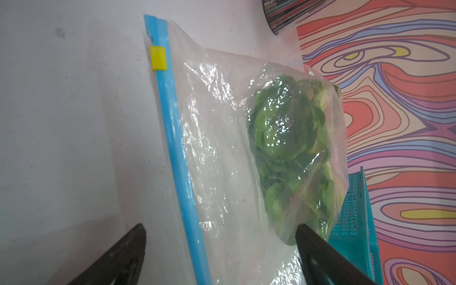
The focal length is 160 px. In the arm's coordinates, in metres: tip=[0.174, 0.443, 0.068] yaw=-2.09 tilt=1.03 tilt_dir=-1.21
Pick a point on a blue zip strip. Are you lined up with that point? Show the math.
Blue zip strip: at (155, 25)
Spot straight below the gripper: (172, 220)
Offset right in the image ≈ -0.047 m
Offset up in the image ≈ 0.118 m
Image right, in the arm's axes = (cos(yaw), sin(yaw)) = (cos(-2.09), sin(-2.09)) = (-0.496, -0.868)
Image up, in the arm's axes = (-sin(yaw), cos(yaw)) = (0.868, -0.496)
Move = offset right · image right + offset up · image up = -0.047 · (-0.496, -0.868) + 0.118 · (0.868, -0.496) = (0.126, -0.018) m
Goal = tip + move = (0.174, 0.443) + (0.126, -0.018) = (0.300, 0.425) m
Distance to move = √(0.126² + (-0.018)²) = 0.127 m
Lined up (within 0.02 m)? 0.127 ≥ 0.02, so no
